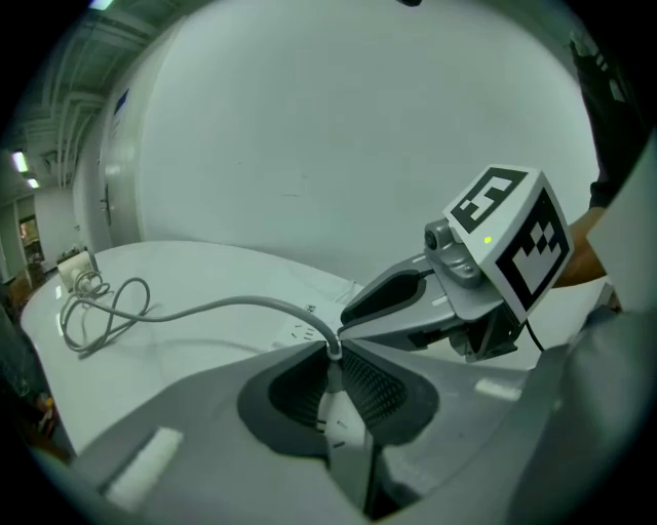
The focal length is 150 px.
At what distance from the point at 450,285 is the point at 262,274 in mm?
319

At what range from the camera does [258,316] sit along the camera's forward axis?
0.204m

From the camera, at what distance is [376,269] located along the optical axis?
16.44 inches

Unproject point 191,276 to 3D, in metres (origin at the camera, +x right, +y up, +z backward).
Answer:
(-0.292, -0.027, -0.262)

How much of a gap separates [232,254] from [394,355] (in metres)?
0.443

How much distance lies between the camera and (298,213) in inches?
15.33

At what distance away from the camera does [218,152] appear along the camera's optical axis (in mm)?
342

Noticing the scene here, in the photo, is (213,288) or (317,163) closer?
(213,288)

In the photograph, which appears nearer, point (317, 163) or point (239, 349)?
point (239, 349)

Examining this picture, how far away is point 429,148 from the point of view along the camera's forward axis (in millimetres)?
288

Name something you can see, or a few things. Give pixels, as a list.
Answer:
- cord [206,304]
- plug [77,269]

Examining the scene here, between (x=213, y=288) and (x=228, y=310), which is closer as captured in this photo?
(x=228, y=310)

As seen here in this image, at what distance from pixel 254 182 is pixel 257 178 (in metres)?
0.012

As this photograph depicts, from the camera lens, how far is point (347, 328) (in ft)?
0.432

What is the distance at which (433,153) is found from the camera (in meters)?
0.291

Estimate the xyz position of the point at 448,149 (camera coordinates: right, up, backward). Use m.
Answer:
(0.295, 0.286, -0.279)

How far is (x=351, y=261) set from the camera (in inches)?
16.51

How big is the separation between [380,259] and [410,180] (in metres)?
0.216
